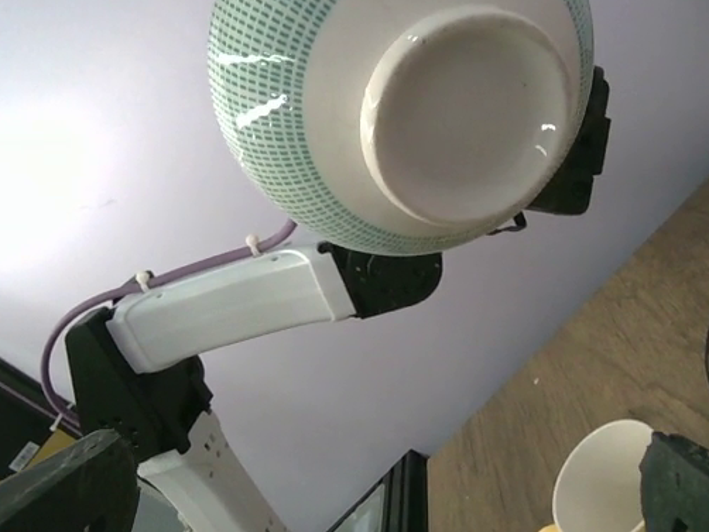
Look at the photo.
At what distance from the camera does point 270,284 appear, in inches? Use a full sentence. In camera coordinates, point 270,284 has a depth of 14.6 inches.
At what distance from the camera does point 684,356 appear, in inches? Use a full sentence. In camera coordinates, point 684,356 has a depth of 18.0 inches.
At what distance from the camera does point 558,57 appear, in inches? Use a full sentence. In camera coordinates, point 558,57 has a depth of 4.5 inches.
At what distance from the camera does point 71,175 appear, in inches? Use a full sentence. In camera coordinates, point 71,175 has a depth of 29.5 inches.
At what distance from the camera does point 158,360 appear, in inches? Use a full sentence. In camera coordinates, point 158,360 has a depth of 16.1 inches.
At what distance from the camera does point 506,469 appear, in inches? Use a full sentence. In camera coordinates, point 506,469 has a depth of 22.8 inches.
